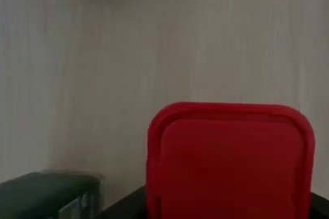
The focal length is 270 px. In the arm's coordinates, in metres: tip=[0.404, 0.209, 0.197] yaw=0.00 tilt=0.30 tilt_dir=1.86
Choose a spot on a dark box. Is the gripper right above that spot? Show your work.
Dark box: at (32, 205)
Where the gripper would land: (220, 193)
Offset right in the image ~ -0.068 m
Offset up in the image ~ -0.001 m
Image right, in the arm's axes = (cos(yaw), sin(yaw)) = (cos(0.00), sin(0.00)) = (1.000, 0.000)
Image up, in the arm's axes = (-sin(yaw), cos(yaw)) = (0.000, 1.000)
Move = offset right * image right + offset up * image up = -0.068 * (1.000, 0.000) + (-0.001) * (0.000, 1.000) = (-0.068, -0.001) m
New position = tip + move = (0.404, 0.209) + (-0.068, -0.001) = (0.336, 0.208) m
Distance to move = sqrt((-0.068)**2 + (-0.001)**2) = 0.068 m
Lined up (within 0.02 m)? 0.068 >= 0.02, so no
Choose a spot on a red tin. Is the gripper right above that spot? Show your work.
Red tin: at (229, 172)
Where the gripper would land: (220, 193)
Offset right in the image ~ 0.002 m
Offset up in the image ~ 0.015 m
Image right, in the arm's axes = (cos(yaw), sin(yaw)) = (cos(0.00), sin(0.00)) = (1.000, 0.000)
Image up, in the arm's axes = (-sin(yaw), cos(yaw)) = (0.000, 1.000)
Move = offset right * image right + offset up * image up = 0.002 * (1.000, 0.000) + 0.015 * (0.000, 1.000) = (0.002, 0.015) m
New position = tip + move = (0.404, 0.209) + (0.002, 0.015) = (0.406, 0.224) m
Distance to move = sqrt(0.002**2 + 0.015**2) = 0.015 m
Lined up (within 0.02 m)? 0.015 < 0.02, so yes
